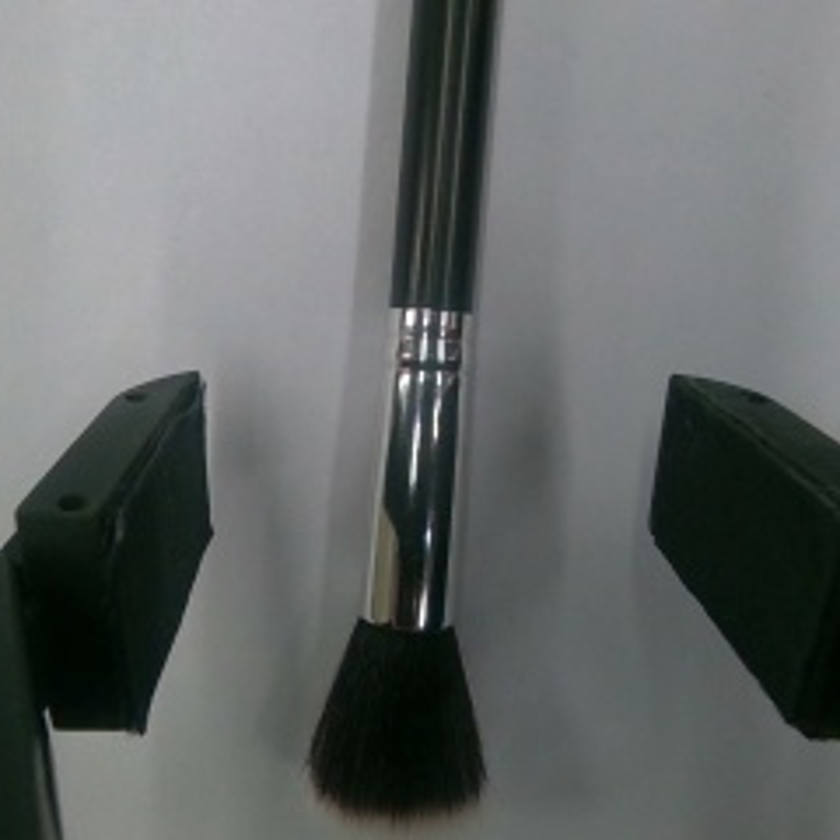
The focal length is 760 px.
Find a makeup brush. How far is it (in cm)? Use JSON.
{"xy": [397, 743], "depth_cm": 10.7}
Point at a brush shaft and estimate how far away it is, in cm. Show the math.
Position in the image: (453, 43)
Endpoints: (405, 151), (485, 157)
Size in the image = √((485 − 405)² + (157 − 151)²) = 80 px
Real size ≈ 1.2 cm
Distance = focal length × real size ÷ size in the image = 760 × 1.2 ÷ 80 = 11.4 cm
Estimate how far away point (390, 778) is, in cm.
10.7
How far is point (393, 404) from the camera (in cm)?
11.0
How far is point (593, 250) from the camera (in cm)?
11.8
